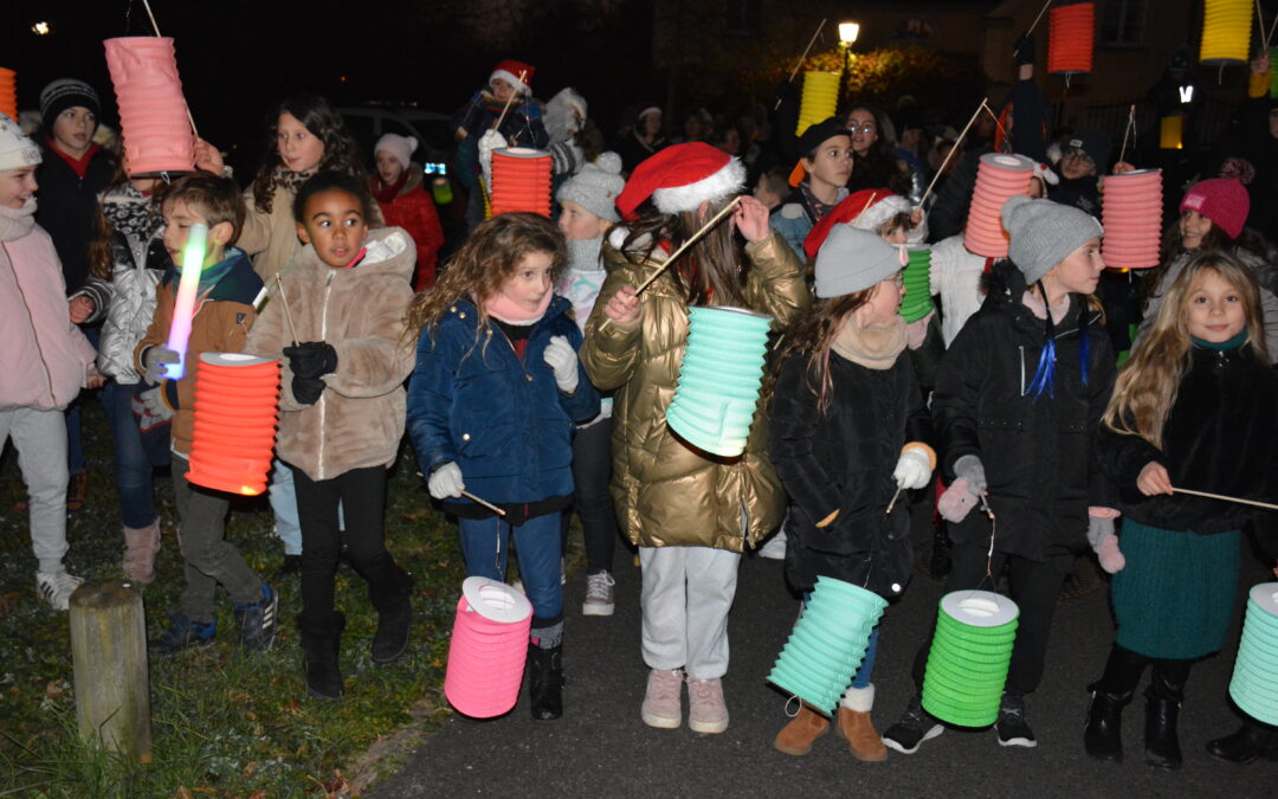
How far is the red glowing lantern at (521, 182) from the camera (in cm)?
537.5
